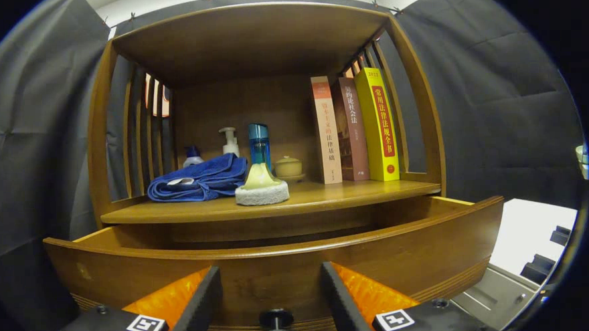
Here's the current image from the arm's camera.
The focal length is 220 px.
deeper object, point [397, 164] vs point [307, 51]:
point [307, 51]
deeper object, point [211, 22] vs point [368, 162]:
point [368, 162]
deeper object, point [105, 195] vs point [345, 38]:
point [345, 38]
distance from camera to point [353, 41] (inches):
19.5
